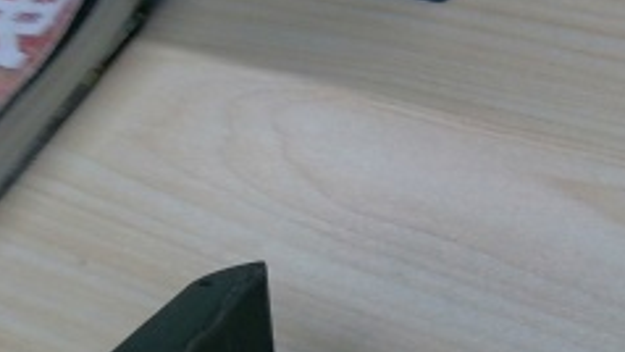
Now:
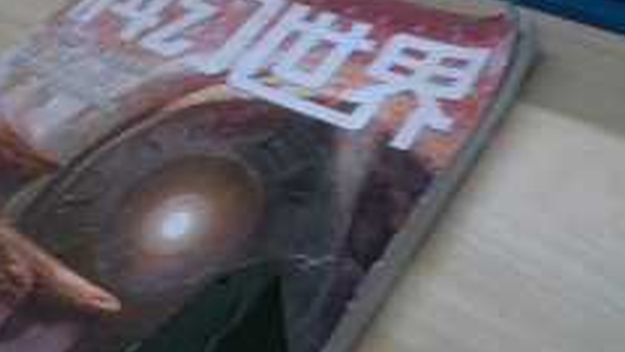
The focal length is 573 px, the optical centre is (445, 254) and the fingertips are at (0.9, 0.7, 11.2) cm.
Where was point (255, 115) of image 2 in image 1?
out of view
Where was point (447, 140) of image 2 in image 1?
[12, 76]
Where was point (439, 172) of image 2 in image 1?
out of view
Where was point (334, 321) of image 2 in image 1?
out of view
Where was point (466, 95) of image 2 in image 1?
[47, 29]
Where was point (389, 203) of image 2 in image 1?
out of view
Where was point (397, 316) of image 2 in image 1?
out of view
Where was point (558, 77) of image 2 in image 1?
[187, 12]
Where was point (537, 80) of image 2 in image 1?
[161, 16]
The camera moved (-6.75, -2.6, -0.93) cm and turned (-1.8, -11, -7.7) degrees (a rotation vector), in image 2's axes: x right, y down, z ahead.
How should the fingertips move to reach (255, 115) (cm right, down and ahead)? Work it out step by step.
In image 1: out of view, so can't triangulate
Depth by eye: about 17.9 cm
Right of the camera = (x - centre x) * depth / focal length = (255 - 445) * 17.9 / 573 = -5.9 cm
Down from the camera = (y - centre y) * depth / focal length = (115 - 254) * 17.9 / 573 = -4.3 cm
From the fingertips = (right, down, depth) - fingertips = (-5.9, -4.3, 17.9) - (0.9, 0.7, 11.2) = (-6.8, -5.0, 6.7) cm
Would closing now pinch that exact spot? no
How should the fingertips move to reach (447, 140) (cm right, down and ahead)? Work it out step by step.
In image 1: (12, 76)
Lens distortion: small
Without the rotation = (12, 76) rotated by (1.8, 11, 7.7) degrees = (186, 33)
Parallax in x = 186 - 447 = -261 px
Pixels from centre = 186 - 445 = -259 px
Depth = (focal length * move right - pixels from centre * move ahead) / parallax = (573 * (-6.75) - (-259) * (-0.93)) / (-261) = (-3867.75 - 240.87) / (-261) = -4108.62 / (-261) = 15.7 cm
Right of the camera = (x - centre x) * depth / focal length = (447 - 445) * 15.7 / 573 = 0.1 cm
Down from the camera = (y - centre y) * depth / focal length = (140 - 254) * 15.7 / 573 = -3.1 cm
From the fingertips = (right, down, depth) - fingertips = (0.1, -3.1, 15.7) - (0.9, 0.7, 11.2) = (-0.8, -3.8, 4.5) cm
Would closing now pinch that exact spot? no
